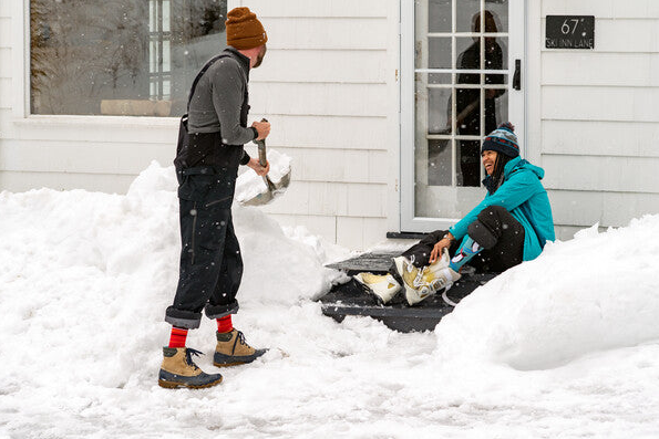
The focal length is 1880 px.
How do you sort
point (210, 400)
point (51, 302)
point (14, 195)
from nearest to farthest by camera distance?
point (210, 400) → point (51, 302) → point (14, 195)

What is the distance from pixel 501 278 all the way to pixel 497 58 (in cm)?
424

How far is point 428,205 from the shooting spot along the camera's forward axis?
50.2ft

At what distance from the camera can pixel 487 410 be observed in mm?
8592

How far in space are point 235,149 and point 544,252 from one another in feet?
8.18

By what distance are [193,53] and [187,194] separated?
6.85 meters

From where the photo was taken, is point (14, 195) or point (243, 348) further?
point (14, 195)

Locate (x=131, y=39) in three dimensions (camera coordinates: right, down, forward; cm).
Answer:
(-174, -158, 1648)

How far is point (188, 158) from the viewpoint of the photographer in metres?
9.55

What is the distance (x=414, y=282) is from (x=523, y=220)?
95 centimetres

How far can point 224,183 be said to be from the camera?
963 centimetres

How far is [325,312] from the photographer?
1141cm

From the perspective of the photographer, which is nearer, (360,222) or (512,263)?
(512,263)

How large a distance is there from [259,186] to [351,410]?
318 cm

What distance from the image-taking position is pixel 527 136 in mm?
14636

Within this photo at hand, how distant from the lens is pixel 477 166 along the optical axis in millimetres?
15088

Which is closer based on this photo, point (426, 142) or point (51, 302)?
point (51, 302)

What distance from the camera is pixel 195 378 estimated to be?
9.37 m

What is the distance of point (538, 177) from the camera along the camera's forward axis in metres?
12.1

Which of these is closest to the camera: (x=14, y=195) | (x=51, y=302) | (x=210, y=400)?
(x=210, y=400)

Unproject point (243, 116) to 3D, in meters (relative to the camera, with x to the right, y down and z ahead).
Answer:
(-0.46, -0.54, 9.96)

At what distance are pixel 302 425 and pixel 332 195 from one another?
7130mm

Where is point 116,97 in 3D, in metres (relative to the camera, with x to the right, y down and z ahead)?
(-1.88, -1.08, 16.62)
